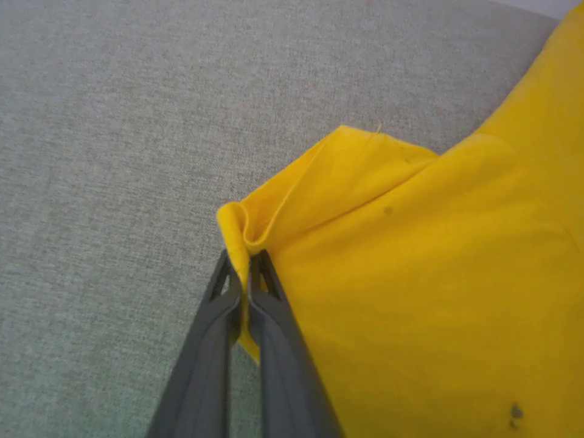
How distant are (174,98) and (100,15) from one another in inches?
4.00

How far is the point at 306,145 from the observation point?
0.459 feet

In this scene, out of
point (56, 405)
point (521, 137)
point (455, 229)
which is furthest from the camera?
point (521, 137)

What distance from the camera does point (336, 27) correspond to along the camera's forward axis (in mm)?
194

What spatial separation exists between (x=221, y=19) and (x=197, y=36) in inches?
1.00

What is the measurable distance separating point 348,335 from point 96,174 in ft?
0.393

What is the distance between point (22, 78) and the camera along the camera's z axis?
142mm

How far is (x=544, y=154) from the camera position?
0.481ft

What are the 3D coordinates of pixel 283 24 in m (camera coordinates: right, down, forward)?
(-0.005, -0.125, 0.189)

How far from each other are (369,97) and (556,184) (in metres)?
0.092

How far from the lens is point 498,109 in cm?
16.3

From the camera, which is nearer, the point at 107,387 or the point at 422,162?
the point at 107,387

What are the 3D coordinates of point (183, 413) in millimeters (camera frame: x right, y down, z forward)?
(-19, 34, 51)

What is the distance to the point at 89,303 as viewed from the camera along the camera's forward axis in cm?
10.1

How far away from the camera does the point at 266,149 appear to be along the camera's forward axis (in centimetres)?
13.6

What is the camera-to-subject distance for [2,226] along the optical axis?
0.107 metres

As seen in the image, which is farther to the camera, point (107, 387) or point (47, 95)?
point (47, 95)

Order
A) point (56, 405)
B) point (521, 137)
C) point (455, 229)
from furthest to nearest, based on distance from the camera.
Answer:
point (521, 137)
point (455, 229)
point (56, 405)

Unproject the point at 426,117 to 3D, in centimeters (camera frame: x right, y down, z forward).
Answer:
(6.8, -5.2, 15.9)

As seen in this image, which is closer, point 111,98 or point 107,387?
point 107,387

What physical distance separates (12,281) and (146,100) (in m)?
0.098

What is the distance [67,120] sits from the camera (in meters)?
0.131

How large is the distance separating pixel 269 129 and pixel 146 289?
0.088m
